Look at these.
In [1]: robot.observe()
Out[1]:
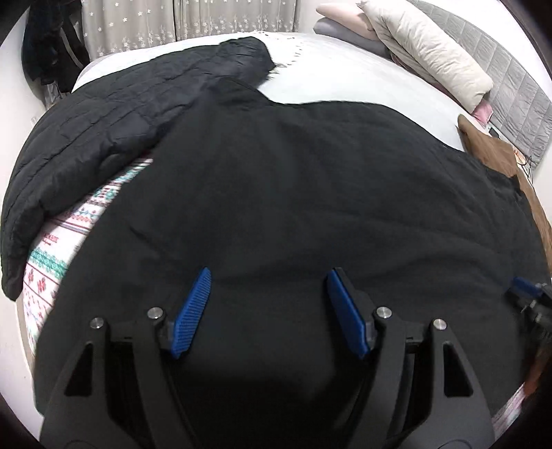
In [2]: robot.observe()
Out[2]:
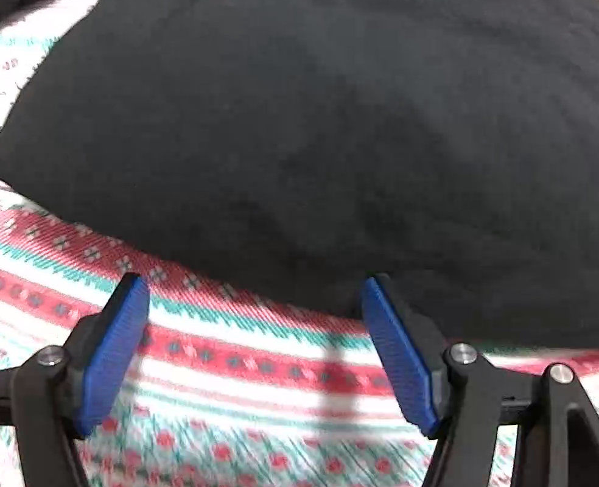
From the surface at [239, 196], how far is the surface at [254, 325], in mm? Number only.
47
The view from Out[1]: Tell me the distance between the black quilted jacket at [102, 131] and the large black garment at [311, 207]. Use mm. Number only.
241
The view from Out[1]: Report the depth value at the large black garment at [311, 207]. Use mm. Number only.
145
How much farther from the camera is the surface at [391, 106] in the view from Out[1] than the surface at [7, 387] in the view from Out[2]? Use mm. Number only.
331
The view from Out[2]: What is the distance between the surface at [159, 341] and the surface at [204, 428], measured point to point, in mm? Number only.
35
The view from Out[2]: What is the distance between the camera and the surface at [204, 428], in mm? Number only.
117
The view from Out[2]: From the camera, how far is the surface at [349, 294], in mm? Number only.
130
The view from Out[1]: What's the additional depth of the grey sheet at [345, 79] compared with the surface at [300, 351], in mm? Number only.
361
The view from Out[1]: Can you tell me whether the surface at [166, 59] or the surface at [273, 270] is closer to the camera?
surface at [273, 270]
